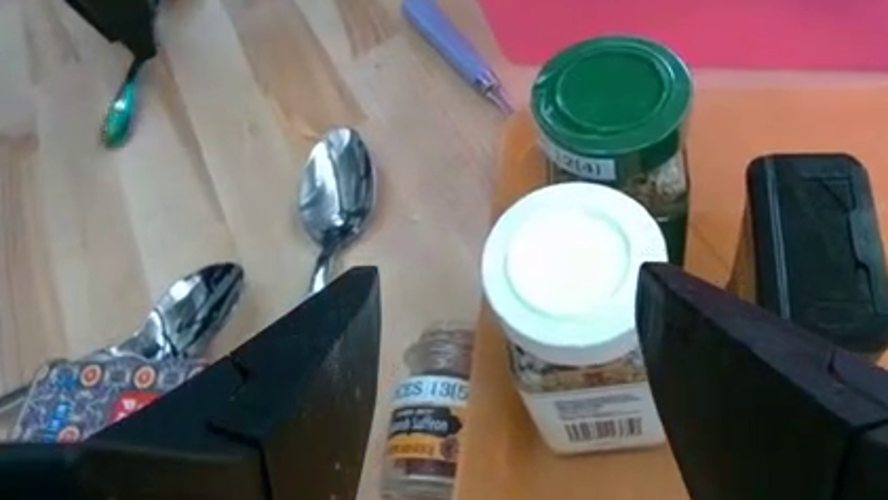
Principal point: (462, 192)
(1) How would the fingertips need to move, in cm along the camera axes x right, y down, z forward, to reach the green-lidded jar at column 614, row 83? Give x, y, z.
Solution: (3.2, -4.7, 8.4)
